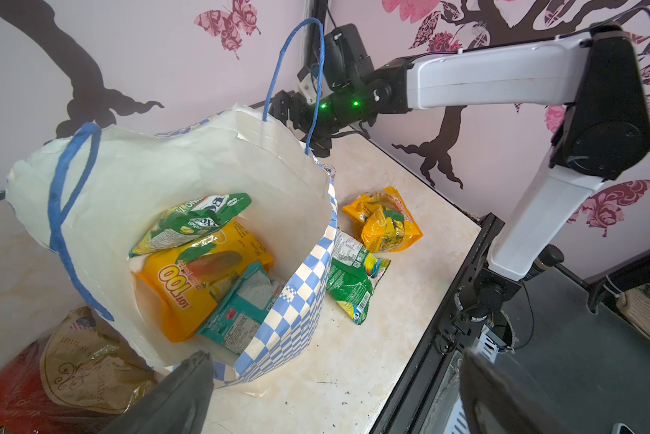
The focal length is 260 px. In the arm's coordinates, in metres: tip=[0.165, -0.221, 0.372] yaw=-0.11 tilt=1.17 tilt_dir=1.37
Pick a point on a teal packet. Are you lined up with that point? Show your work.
Teal packet: at (230, 327)
Going straight down, the gripper lands at: (279, 426)
Offset right in the image: about -0.092 m
Offset up in the image: about 0.114 m
Image right, in the arm's axes = (cos(yaw), sin(yaw)) = (cos(-0.11), sin(-0.11)) = (0.994, -0.110)
Image up, in the arm's axes = (-sin(yaw), cos(yaw)) = (0.110, 0.994)
Move = offset right * image right + offset up * image up = -0.092 * (0.994, -0.110) + 0.114 * (0.110, 0.994) = (-0.079, 0.123) m
Target = tip + move = (0.165, -0.221) + (-0.079, 0.123) = (0.086, -0.098) m
Length of the move = sqrt((-0.079)^2 + 0.123^2) = 0.146 m
Lined up (within 0.02 m)? 0.146 >= 0.02, so no
